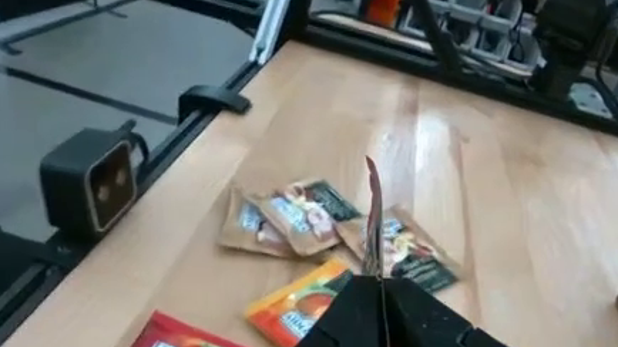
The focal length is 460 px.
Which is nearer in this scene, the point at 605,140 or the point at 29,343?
the point at 29,343

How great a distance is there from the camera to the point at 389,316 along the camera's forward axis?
8.6 cm

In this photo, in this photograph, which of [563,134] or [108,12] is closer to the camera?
[563,134]

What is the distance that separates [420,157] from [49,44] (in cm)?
249.1

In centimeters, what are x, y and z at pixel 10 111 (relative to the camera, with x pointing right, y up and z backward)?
(-113.9, 23.3, -183.7)

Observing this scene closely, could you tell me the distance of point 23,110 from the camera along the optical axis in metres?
1.86

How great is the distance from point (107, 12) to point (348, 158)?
2993 millimetres

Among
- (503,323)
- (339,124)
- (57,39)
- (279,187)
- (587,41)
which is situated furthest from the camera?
(57,39)

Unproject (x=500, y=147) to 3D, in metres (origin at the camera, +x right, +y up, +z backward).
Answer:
(0.209, 0.028, -0.494)

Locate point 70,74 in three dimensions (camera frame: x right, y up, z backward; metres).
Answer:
(-1.081, 0.446, -2.187)

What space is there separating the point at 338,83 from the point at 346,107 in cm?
6.2

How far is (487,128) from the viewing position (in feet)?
1.73

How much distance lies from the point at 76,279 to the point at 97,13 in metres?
3.04

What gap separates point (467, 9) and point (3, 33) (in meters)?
2.25

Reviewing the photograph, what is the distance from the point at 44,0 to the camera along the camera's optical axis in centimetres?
266.6

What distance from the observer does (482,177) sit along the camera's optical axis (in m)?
0.43

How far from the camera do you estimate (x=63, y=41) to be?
2.47 meters

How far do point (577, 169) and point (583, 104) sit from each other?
164 mm

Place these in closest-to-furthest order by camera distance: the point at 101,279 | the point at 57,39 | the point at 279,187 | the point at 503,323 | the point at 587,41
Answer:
the point at 101,279 → the point at 503,323 → the point at 279,187 → the point at 587,41 → the point at 57,39

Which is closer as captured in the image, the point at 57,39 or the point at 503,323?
the point at 503,323

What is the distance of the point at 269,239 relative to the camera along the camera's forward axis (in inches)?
11.47

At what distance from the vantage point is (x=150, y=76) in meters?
2.33

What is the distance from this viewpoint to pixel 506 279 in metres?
0.31
